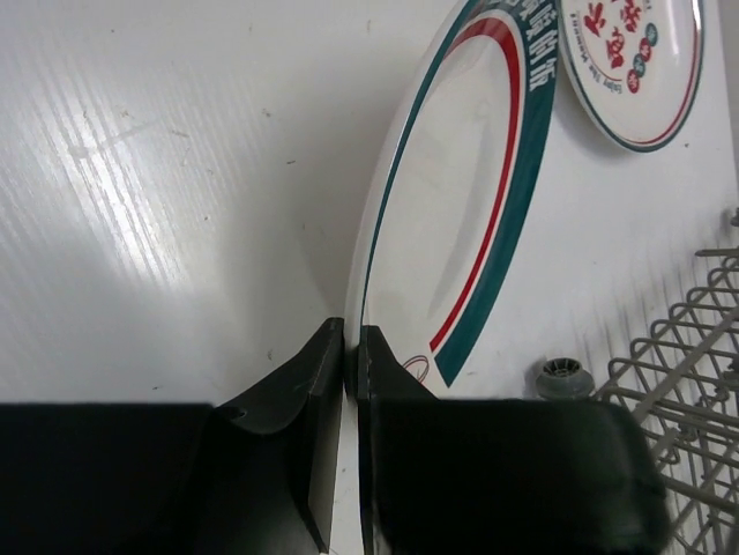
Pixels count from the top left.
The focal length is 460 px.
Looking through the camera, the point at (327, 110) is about 21.9cm away.
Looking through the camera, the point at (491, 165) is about 22.0cm away.
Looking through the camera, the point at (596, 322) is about 35.2cm away.
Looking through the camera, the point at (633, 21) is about 35.2cm away.
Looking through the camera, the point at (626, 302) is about 37.4cm away.
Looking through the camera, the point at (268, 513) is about 5.5cm away.
